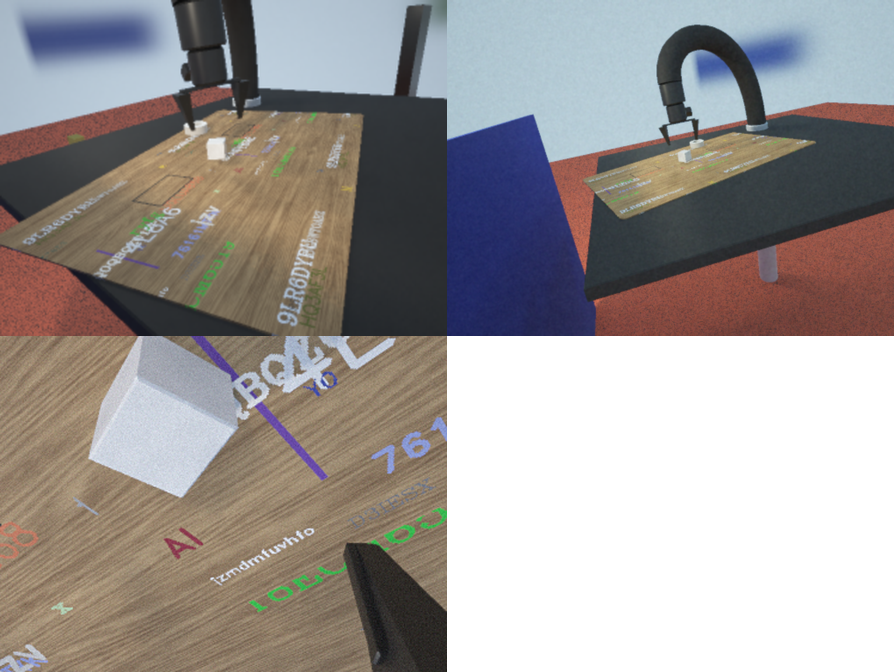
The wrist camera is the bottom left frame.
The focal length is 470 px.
[request] How far is the cube in front of your fingers, counting only the gripper's forward direction? No need to be exact.
[reply] 0.03 m.
